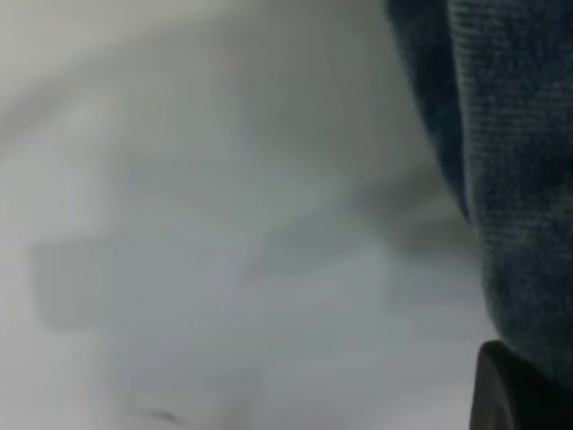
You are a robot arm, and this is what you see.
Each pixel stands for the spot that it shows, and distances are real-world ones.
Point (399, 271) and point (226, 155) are 42 millimeters apart.
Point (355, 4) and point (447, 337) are 71 millimeters apart.
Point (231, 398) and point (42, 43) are 83 millimeters apart.
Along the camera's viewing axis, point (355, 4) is 126 millimeters out.
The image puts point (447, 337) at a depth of 151 millimeters.
